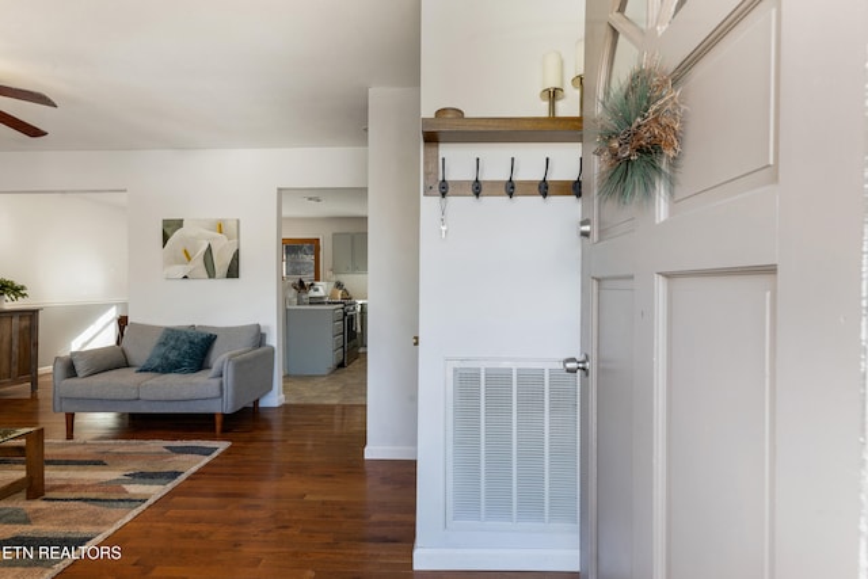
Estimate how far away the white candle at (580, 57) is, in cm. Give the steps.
Edges: (579, 39), (579, 75)
True size ≈ 13.8 cm
Apparent size = 75 − 39 = 36 px
Focal length ≈ 430 px
Distance = focal length × true size ÷ apparent size = 430 × 13.8 ÷ 36 = 164.8 cm
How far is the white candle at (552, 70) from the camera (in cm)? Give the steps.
Edges: (554, 50), (553, 88)
True size ≈ 14.3 cm
Apparent size = √((554 − 553)² + (88 − 50)²) = 38 px
Distance = focal length × true size ÷ apparent size = 430 × 14.3 ÷ 38 = 161.8 cm
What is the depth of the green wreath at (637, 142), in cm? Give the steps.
Edges: (642, 65), (630, 202)
True size ≈ 26.2 cm
Apparent size = √((642 − 630)² + (202 − 65)²) = 138 px
Distance = focal length × true size ÷ apparent size = 430 × 26.2 ÷ 138 = 81.6 cm
